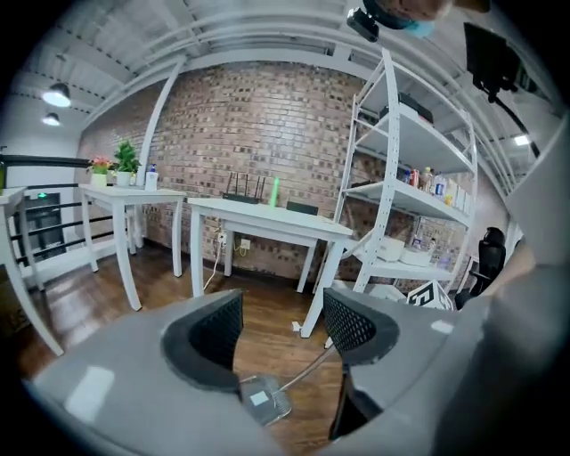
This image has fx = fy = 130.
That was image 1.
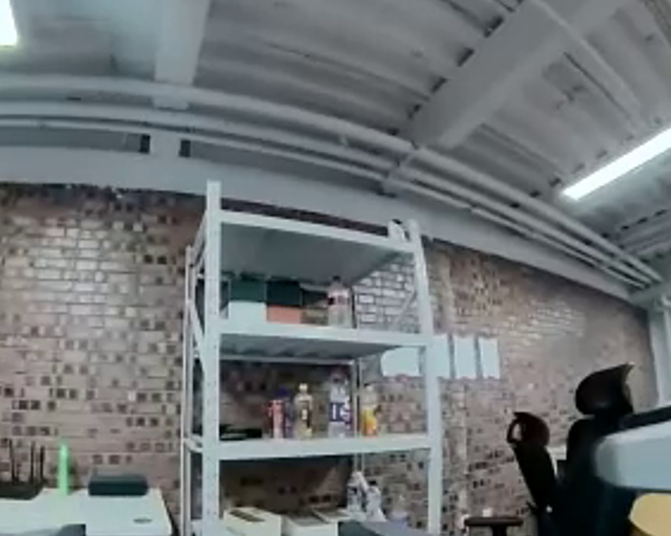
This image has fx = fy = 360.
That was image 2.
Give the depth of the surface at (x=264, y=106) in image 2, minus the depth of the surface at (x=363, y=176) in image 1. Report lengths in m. 0.685 m
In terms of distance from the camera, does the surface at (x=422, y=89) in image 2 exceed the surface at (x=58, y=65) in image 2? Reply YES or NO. YES
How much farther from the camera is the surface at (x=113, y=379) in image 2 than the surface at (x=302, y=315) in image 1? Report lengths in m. 0.457 m
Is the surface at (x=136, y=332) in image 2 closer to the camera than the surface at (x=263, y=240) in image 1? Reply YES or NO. NO
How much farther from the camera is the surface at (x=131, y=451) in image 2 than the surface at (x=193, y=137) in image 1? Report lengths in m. 0.236 m
